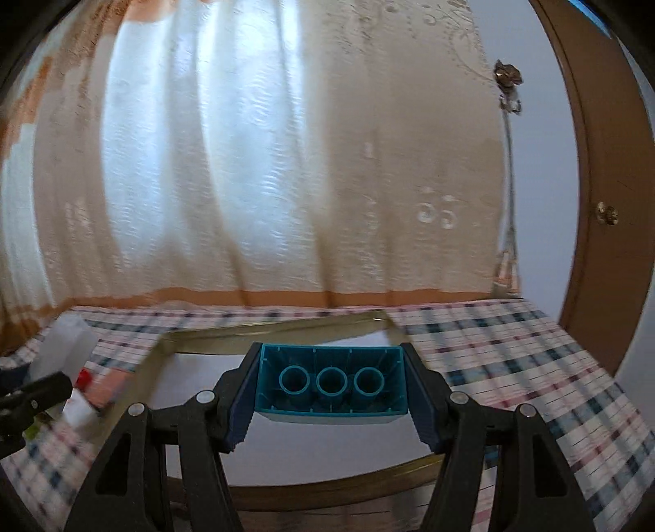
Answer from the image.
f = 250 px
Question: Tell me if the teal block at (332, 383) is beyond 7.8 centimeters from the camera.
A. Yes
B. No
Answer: A.

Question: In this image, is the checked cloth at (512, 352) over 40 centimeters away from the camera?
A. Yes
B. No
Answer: B.

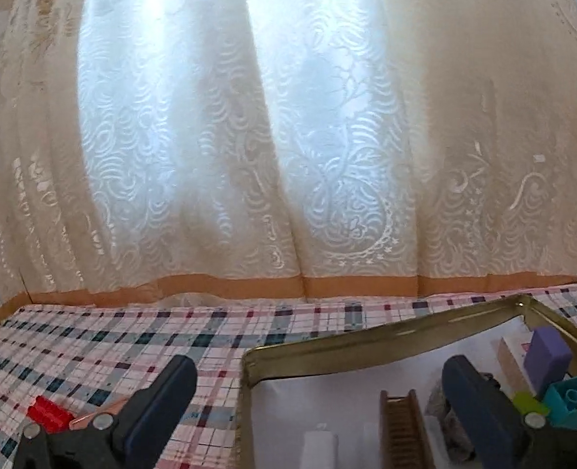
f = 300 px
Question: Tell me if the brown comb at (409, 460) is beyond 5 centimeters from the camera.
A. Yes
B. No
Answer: A.

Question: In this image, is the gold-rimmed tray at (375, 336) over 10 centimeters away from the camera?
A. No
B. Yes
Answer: B.

